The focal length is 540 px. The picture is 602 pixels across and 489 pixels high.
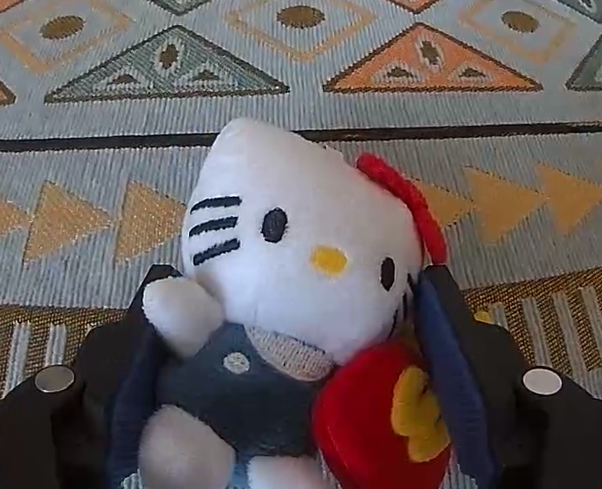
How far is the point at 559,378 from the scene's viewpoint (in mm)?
81

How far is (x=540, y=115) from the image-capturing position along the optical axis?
179mm

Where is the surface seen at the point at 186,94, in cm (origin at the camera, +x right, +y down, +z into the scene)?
(-3.9, -5.1, 17.5)

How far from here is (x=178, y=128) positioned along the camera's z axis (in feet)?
0.547

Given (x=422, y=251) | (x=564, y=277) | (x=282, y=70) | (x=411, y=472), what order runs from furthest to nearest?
(x=282, y=70) → (x=564, y=277) → (x=422, y=251) → (x=411, y=472)

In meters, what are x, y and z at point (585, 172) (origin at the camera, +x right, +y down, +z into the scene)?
(0.099, -0.022, 0.167)

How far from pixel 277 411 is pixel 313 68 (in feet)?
0.428

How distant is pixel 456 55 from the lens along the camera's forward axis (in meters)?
0.194

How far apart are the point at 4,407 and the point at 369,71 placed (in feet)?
0.529

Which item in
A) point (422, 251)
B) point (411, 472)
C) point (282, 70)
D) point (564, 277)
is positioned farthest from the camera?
point (282, 70)

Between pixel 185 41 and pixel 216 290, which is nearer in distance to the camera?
pixel 216 290

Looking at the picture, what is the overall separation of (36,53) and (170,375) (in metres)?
0.154

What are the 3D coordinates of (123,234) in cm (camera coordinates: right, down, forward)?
(-5.0, -0.2, 14.6)

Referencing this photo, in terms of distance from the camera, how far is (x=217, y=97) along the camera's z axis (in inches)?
6.85

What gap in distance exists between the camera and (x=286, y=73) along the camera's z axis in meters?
0.182

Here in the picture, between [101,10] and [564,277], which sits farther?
[101,10]

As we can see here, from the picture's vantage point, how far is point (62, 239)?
0.469 feet

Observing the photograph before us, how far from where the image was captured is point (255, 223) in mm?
102

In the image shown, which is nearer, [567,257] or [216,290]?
[216,290]

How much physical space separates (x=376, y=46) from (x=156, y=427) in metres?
0.161

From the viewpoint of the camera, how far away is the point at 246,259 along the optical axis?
0.101m

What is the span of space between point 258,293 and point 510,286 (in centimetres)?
8.0

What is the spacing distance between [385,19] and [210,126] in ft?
0.299
